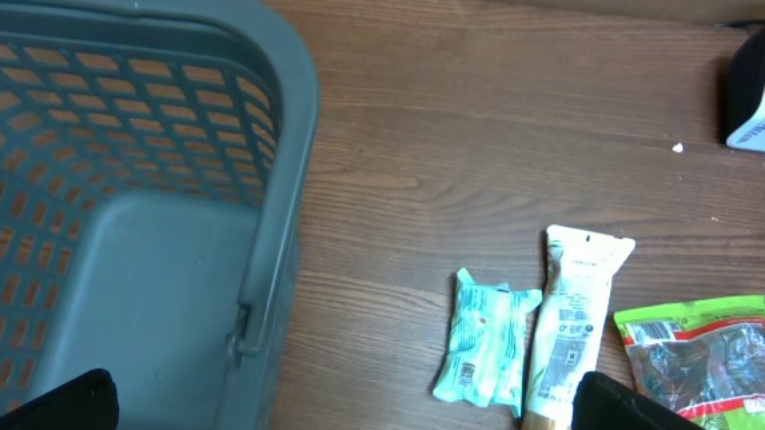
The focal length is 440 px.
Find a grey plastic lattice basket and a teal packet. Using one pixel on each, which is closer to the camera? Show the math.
Grey plastic lattice basket: pixel (114, 115), depth ≈ 32.1 cm
Teal packet: pixel (485, 361), depth ≈ 40.1 cm
Compare the depths: 32.1 < 40.1
Answer: grey plastic lattice basket
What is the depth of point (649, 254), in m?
0.448
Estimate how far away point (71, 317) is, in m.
0.432
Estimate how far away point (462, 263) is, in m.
0.457
